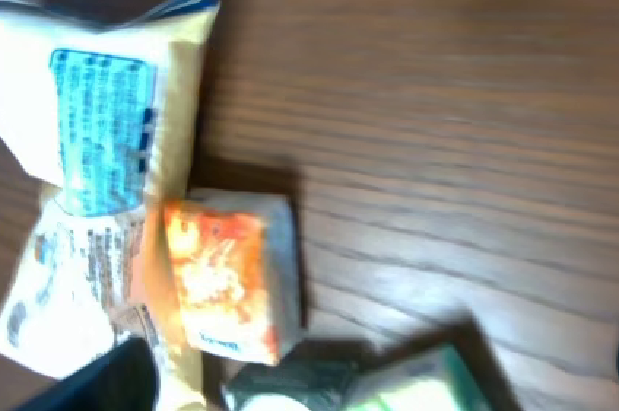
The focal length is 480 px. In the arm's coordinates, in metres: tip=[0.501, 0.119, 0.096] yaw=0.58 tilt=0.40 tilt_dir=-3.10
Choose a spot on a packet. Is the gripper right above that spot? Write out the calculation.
Packet: at (229, 226)
Spot straight below the gripper: (463, 226)
Offset right in the image ≈ -0.091 m
Offset up in the image ≈ -0.002 m
Image right, in the arm's axes = (cos(yaw), sin(yaw)) = (cos(0.58), sin(0.58)) = (0.836, 0.548)
Image up, in the arm's axes = (-sin(yaw), cos(yaw)) = (-0.548, 0.836)
Move = offset right × image right + offset up × image up = -0.091 × (0.836, 0.548) + (-0.002) × (-0.548, 0.836) = (-0.075, -0.052) m
Target = tip + move = (0.501, 0.119) + (-0.075, -0.052) = (0.426, 0.067) m
Distance to move = √((-0.075)² + (-0.052)²) = 0.091 m
Lined up (within 0.02 m)? 0.091 ≥ 0.02, so no
